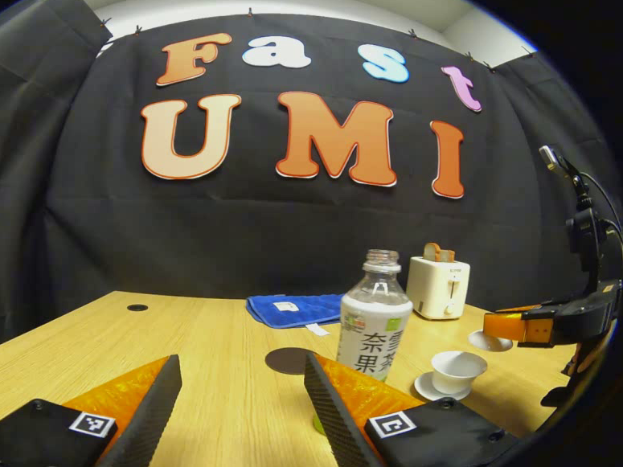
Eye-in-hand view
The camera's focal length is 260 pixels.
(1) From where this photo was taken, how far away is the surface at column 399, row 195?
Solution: Approximately 79.1 cm
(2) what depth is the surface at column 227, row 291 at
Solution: Approximately 67.4 cm
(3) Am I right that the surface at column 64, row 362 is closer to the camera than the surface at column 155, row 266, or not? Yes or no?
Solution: Yes
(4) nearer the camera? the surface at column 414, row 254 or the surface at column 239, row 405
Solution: The surface at column 239, row 405
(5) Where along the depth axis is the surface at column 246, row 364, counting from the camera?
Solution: Approximately 33.5 cm
